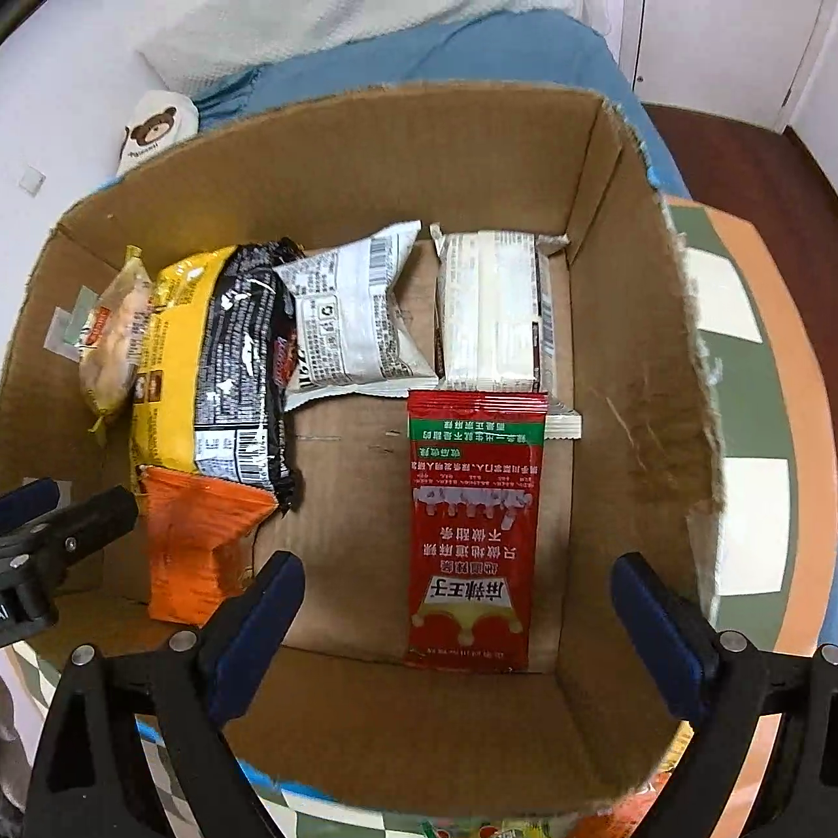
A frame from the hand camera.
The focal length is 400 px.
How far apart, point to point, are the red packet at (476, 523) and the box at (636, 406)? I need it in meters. 0.083 meters.
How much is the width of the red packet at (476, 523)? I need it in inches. 2.1 inches.
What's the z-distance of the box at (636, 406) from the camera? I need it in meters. 0.130 meters.
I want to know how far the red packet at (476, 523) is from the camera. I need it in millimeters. 171 millimeters.
